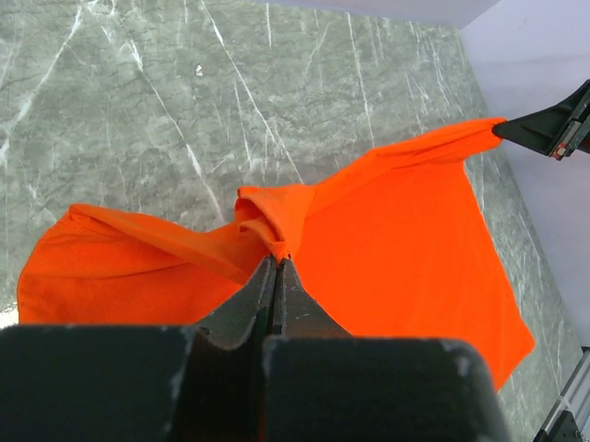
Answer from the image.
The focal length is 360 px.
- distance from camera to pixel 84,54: 31 centimeters
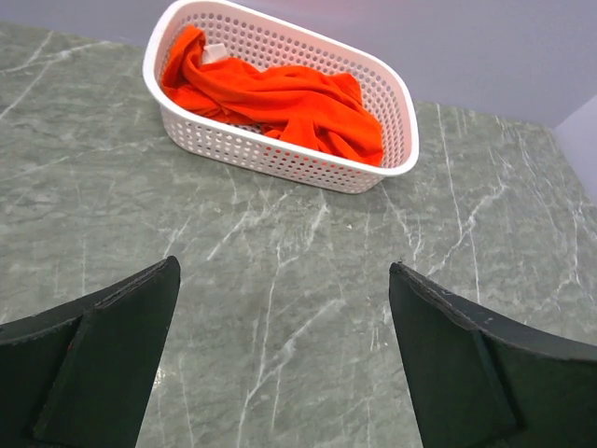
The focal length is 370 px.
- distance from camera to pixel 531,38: 63 centimeters
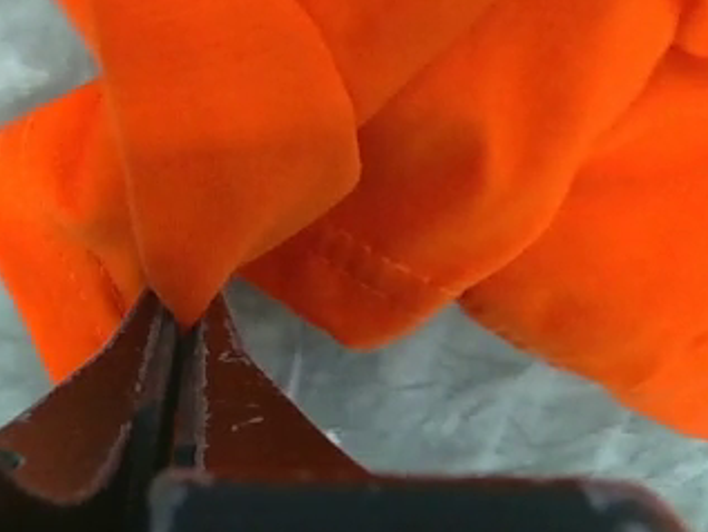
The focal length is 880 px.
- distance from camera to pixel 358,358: 18 centimeters
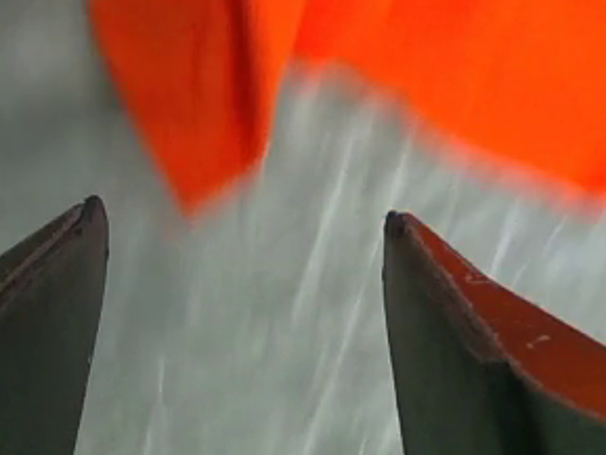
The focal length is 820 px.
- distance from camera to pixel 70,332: 13 centimeters
